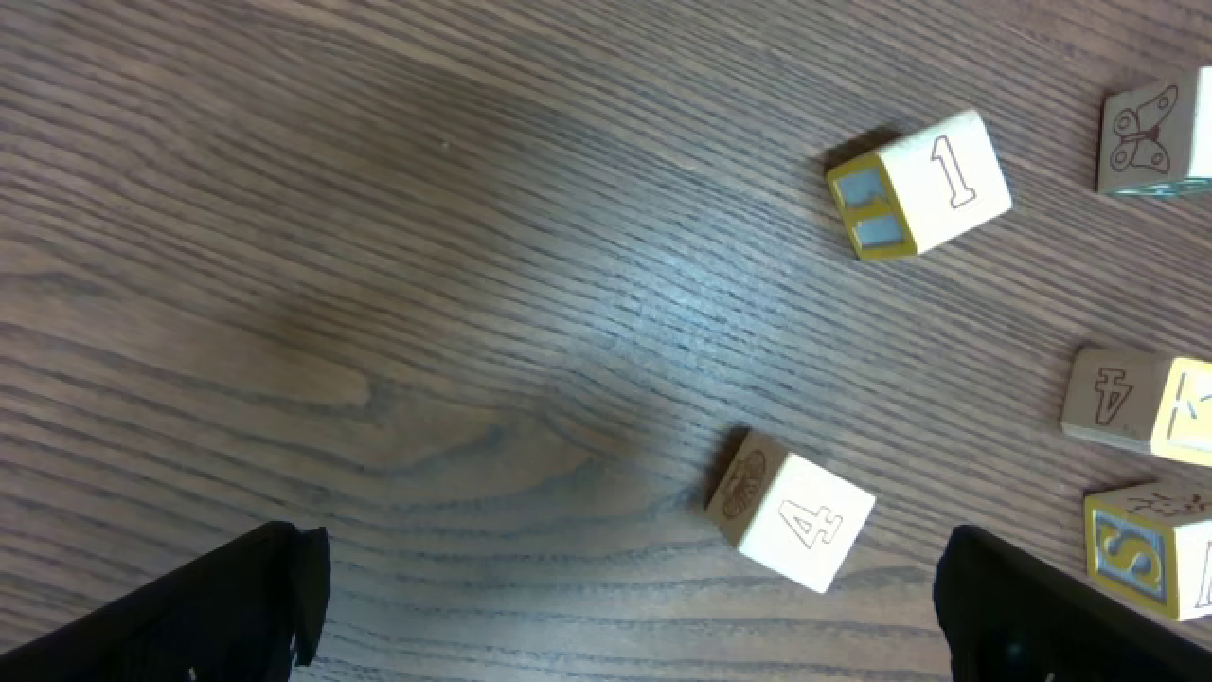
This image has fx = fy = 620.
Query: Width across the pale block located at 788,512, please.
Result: ~3.8 centimetres.
